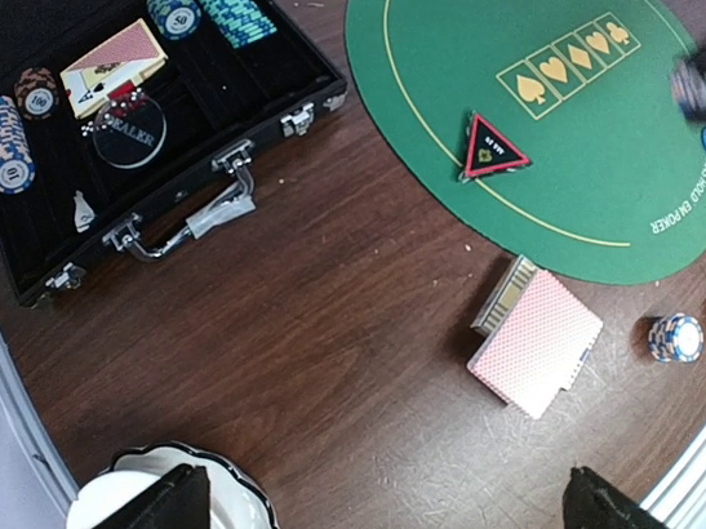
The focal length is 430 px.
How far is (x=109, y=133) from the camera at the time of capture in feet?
0.975

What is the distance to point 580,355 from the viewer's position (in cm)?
28.1

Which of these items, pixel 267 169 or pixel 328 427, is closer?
pixel 328 427

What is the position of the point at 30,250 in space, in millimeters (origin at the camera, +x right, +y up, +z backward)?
(-259, 12, -283)

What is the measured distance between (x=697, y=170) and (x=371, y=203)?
0.368 m

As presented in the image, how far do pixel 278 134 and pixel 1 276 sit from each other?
27.3cm

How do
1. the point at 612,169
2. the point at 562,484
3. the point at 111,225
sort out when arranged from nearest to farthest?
the point at 111,225 → the point at 562,484 → the point at 612,169

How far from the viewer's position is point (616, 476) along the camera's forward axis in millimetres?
297

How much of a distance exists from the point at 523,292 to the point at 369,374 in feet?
0.407

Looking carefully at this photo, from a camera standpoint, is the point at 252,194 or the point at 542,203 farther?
the point at 542,203

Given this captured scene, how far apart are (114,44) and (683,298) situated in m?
0.580

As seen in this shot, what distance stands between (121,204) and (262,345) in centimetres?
14.0

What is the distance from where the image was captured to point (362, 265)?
0.320m

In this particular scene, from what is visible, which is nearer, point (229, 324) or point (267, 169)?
point (229, 324)

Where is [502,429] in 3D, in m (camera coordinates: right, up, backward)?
(0.113, -0.125, -0.301)

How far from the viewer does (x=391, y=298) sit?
316 millimetres

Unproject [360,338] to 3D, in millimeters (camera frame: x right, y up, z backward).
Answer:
(5, -53, -309)

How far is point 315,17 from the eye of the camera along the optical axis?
1.194 ft

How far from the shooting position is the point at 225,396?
0.294m

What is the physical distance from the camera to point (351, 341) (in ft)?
1.011

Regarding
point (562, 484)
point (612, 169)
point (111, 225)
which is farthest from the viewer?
point (612, 169)

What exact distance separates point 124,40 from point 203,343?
27.3cm

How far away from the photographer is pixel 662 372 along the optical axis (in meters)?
0.318
